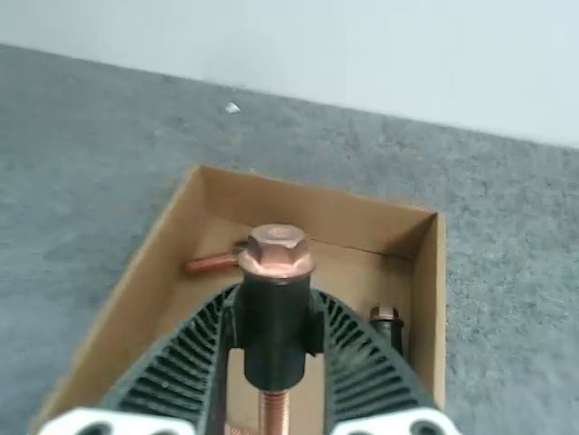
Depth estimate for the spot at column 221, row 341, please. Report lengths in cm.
10.1 centimetres.
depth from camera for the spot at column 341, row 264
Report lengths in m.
0.262 metres.
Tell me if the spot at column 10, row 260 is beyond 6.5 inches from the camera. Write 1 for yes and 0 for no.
1
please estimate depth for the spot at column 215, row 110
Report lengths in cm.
36.7 centimetres.
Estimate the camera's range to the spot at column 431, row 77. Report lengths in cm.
33.3 centimetres.
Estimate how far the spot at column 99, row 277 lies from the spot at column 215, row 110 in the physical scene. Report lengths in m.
0.181 metres.
